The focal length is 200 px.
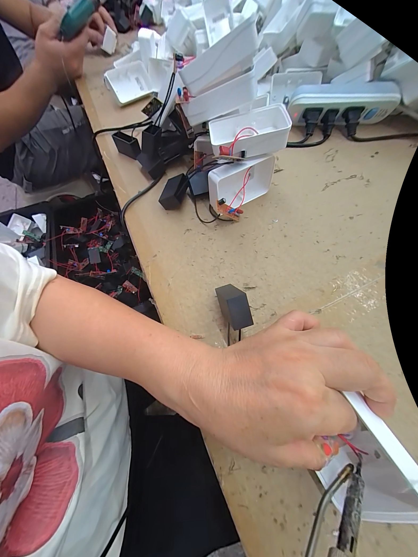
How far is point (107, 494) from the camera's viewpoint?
23.4cm

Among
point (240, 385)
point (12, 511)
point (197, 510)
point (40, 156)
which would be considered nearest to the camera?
point (240, 385)

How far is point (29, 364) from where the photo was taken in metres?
0.162

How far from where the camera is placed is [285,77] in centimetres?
38.0

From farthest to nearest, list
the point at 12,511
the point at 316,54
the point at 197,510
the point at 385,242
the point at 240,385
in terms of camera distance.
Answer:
1. the point at 316,54
2. the point at 197,510
3. the point at 385,242
4. the point at 12,511
5. the point at 240,385

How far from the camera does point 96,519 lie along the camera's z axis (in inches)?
8.71

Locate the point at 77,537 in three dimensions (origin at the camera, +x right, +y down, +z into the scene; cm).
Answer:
(-13.3, 26.3, 20.5)

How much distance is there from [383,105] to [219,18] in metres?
0.382

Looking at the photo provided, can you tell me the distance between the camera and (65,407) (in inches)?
8.64

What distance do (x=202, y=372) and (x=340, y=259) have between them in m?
0.208

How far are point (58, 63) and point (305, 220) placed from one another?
2.400 ft

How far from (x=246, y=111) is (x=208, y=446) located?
0.351 m

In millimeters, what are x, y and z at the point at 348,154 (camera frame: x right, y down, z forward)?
(232, -206, 334)

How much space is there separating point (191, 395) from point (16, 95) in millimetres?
879

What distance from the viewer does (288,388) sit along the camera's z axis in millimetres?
111

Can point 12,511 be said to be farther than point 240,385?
Yes

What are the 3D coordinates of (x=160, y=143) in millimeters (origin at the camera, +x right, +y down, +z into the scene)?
(-78, -217, 325)

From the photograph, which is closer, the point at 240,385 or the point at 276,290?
the point at 240,385

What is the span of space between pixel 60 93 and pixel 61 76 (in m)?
0.041

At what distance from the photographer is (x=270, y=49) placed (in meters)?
0.395

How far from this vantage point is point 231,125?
0.860 feet

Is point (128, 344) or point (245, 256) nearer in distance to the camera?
point (128, 344)

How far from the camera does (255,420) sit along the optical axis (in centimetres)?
11.2
